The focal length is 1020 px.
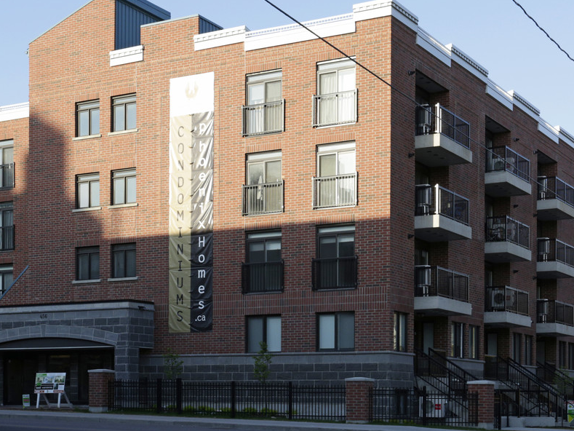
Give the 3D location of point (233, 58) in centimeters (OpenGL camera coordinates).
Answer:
(-200, 591, -3828)

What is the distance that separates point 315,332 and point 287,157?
642 centimetres

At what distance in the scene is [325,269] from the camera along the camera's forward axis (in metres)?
36.0

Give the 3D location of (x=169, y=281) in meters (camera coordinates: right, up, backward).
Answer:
(-4.50, -2.51, -38.92)

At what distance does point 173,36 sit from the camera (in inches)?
1564

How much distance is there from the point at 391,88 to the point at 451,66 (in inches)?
212

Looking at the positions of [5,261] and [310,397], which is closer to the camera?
[310,397]

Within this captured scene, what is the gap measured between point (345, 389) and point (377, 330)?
10.2 ft

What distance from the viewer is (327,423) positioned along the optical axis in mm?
30976

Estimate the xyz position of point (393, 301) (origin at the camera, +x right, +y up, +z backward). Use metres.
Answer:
(3.62, -2.94, -34.68)

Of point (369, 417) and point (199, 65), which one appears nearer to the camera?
point (369, 417)

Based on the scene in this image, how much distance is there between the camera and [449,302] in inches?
1456

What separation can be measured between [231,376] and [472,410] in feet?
30.8

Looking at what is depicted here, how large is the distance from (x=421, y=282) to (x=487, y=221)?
8.28 m

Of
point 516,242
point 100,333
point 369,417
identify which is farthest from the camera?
point 516,242

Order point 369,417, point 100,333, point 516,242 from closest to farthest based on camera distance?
point 369,417 < point 100,333 < point 516,242

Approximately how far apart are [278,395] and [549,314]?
19.0 meters

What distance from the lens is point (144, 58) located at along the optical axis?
40144mm

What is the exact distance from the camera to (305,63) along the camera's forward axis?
36.8 metres

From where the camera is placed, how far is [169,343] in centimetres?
3870

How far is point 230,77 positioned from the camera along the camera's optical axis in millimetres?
38290

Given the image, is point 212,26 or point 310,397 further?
point 212,26

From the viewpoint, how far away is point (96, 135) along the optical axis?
4111 cm
